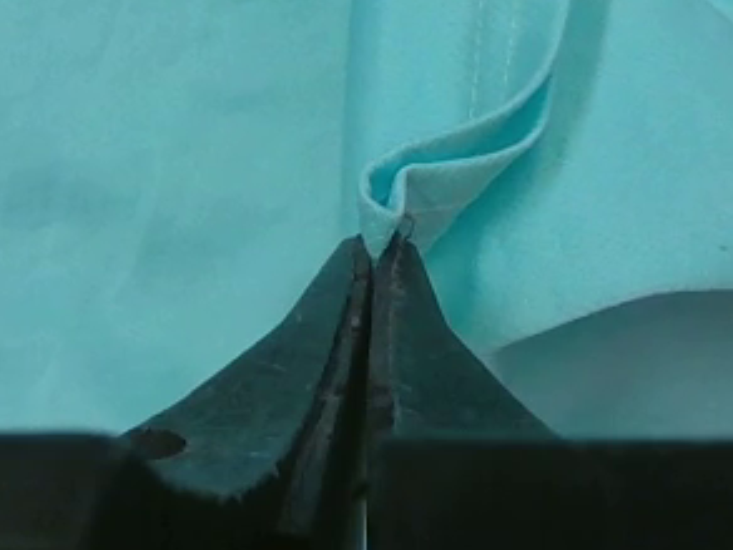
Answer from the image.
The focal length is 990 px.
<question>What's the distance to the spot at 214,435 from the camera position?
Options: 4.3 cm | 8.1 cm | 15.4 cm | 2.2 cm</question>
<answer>8.1 cm</answer>
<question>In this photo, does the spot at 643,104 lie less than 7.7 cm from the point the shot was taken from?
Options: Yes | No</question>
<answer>No</answer>
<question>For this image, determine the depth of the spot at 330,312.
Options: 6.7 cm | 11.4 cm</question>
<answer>11.4 cm</answer>
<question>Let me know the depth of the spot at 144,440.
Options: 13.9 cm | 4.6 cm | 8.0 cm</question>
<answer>8.0 cm</answer>
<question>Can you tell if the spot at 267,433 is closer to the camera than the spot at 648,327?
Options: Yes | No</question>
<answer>Yes</answer>
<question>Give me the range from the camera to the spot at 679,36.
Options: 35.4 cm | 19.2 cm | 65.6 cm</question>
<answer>19.2 cm</answer>
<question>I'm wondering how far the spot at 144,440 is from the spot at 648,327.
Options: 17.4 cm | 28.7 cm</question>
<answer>17.4 cm</answer>
